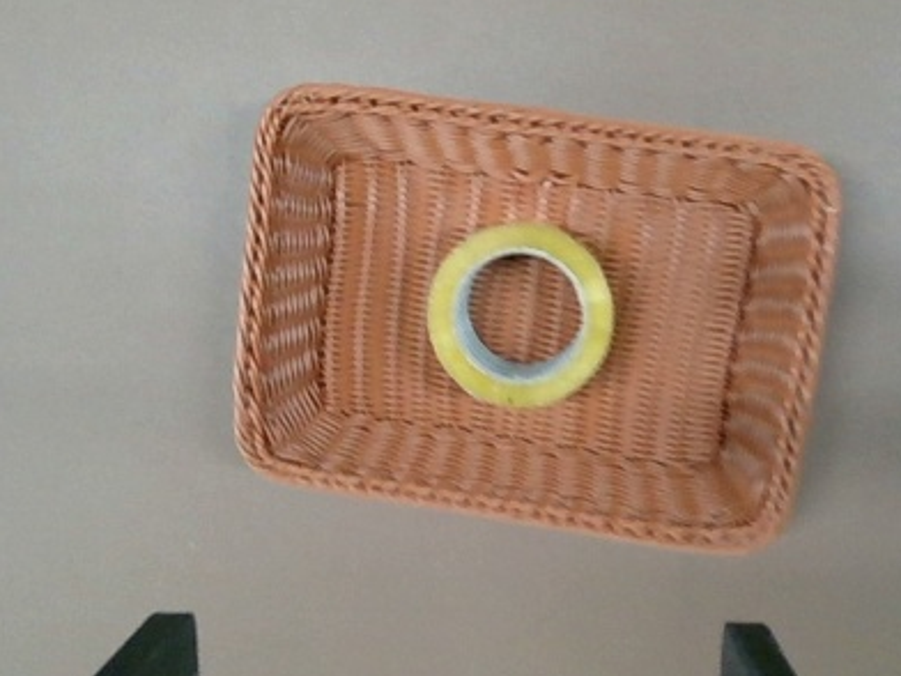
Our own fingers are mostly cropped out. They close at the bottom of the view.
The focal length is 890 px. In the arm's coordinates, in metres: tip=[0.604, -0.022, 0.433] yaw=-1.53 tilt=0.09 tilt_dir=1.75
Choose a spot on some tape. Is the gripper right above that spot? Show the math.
Tape: at (488, 375)
Going straight down, the gripper lands at: (557, 372)
Gap right in the image ≈ -0.042 m
Gap up in the image ≈ -0.001 m
Image right, in the arm's axes = (cos(yaw), sin(yaw)) = (cos(-1.53), sin(-1.53)) = (0.041, -0.999)
Image up, in the arm's axes = (-sin(yaw), cos(yaw)) = (0.999, 0.041)
Move = gap right × image right + gap up × image up = -0.042 × (0.041, -0.999) + (-0.001) × (0.999, 0.041) = (-0.003, 0.042) m
New position = tip + move = (0.604, -0.022) + (-0.003, 0.042) = (0.601, 0.020) m
Distance to move = √((-0.003)² + 0.042²) = 0.042 m
Lined up (within 0.02 m)? 0.042 ≥ 0.02, so no
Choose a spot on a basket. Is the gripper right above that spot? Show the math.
Basket: at (711, 231)
Going straight down, the gripper lands at: (557, 372)
Gap right in the image ≈ 0.098 m
Gap up in the image ≈ 0.084 m
Image right, in the arm's axes = (cos(yaw), sin(yaw)) = (cos(-1.53), sin(-1.53)) = (0.041, -0.999)
Image up, in the arm's axes = (-sin(yaw), cos(yaw)) = (0.999, 0.041)
Move = gap right × image right + gap up × image up = 0.098 × (0.041, -0.999) + 0.084 × (0.999, 0.041) = (0.088, -0.094) m
New position = tip + move = (0.604, -0.022) + (0.088, -0.094) = (0.692, -0.116) m
Distance to move = √(0.088² + (-0.094)²) = 0.129 m
Lined up (within 0.02 m)? 0.129 ≥ 0.02, so no
